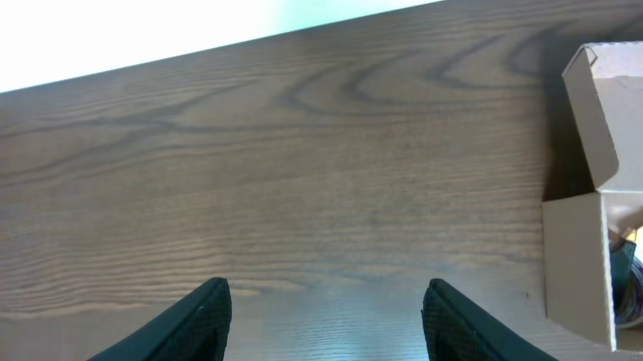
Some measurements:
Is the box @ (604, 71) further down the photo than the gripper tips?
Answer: No.
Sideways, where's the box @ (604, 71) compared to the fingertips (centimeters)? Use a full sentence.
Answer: Centering the tool tip on the box @ (604, 71) calls for a sideways translation of 28.2cm right.
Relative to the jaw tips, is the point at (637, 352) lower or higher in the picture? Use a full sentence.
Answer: The point at (637, 352) is lower in the picture.
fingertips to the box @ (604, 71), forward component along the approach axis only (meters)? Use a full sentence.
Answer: Counting only the direction the gripper points, the box @ (604, 71) is ahead of the jaw tips by 0.269m.
